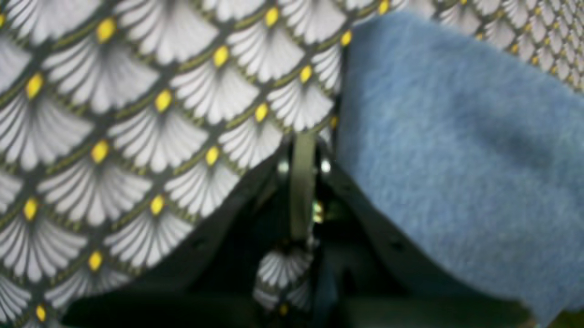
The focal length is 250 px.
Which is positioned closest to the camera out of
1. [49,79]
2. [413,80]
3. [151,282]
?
[151,282]

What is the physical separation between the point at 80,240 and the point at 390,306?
0.107m

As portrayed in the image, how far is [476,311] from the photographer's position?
0.042m

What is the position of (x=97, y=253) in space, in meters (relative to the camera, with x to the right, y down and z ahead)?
(-0.075, 0.033, 0.093)

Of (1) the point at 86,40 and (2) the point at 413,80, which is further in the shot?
(2) the point at 413,80

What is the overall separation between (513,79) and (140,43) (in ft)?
0.573

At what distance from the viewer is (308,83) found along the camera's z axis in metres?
0.118

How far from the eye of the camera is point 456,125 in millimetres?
124

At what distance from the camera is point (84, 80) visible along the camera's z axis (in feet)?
0.278

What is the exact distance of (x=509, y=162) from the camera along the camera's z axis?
0.139 m

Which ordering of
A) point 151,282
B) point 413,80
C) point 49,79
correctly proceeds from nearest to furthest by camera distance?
1. point 151,282
2. point 49,79
3. point 413,80

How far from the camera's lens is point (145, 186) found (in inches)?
3.82

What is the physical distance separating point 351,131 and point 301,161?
31mm

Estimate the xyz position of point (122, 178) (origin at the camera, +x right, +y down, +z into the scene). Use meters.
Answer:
(-0.066, 0.004, 0.093)

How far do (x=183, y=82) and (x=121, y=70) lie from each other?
0.81 inches

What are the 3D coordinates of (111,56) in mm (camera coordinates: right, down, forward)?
(-66, -39, 87)

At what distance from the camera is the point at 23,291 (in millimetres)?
86

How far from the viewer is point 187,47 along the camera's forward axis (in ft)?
0.318

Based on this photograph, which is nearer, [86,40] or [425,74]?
[86,40]

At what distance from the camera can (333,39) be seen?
121mm

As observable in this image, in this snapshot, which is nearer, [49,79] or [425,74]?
[49,79]

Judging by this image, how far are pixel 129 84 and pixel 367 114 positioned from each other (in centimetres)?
9.6
